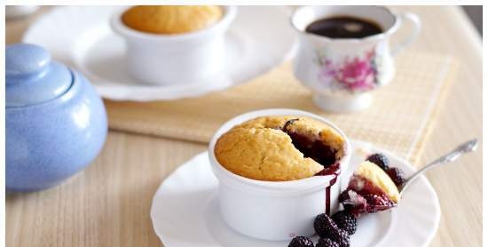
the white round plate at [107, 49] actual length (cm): 21
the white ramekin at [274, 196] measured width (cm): 8
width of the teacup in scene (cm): 8
